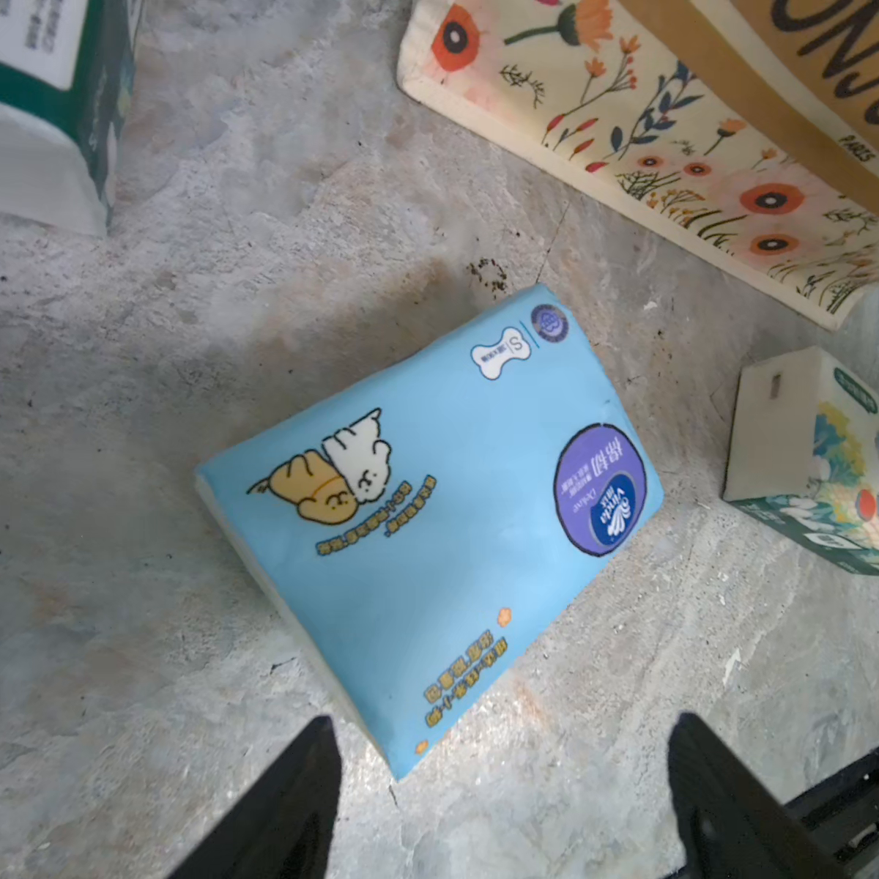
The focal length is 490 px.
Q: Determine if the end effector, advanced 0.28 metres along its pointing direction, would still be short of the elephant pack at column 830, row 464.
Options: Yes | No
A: No
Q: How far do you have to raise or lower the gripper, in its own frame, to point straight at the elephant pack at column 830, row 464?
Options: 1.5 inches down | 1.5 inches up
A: 1.5 inches down
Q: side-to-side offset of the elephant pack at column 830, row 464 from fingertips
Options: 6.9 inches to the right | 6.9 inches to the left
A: 6.9 inches to the right
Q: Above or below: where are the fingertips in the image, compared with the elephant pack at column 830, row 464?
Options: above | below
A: below
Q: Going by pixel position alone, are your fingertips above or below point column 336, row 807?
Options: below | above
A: above
